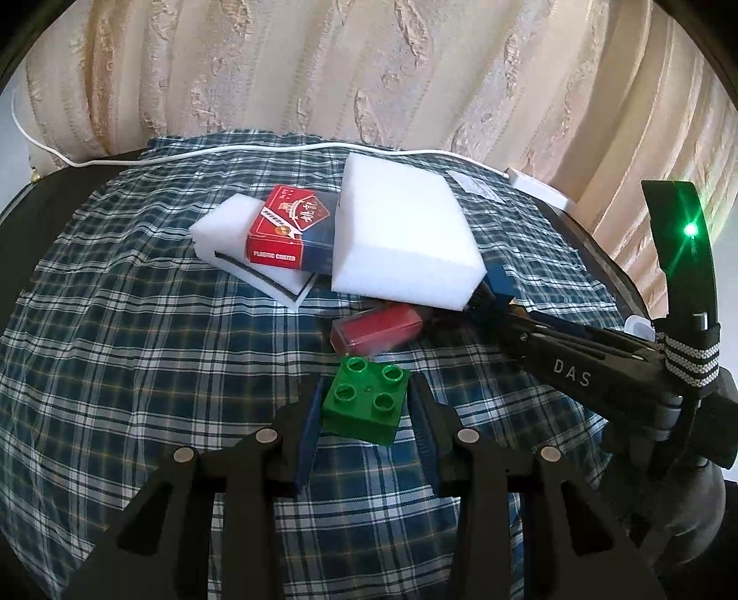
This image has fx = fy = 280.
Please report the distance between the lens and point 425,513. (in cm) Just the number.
10.3

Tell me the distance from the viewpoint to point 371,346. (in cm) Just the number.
14.7

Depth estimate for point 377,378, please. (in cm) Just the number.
11.8

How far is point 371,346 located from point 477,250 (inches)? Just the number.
2.8

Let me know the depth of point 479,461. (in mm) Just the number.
65

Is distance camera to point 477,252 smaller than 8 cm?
No

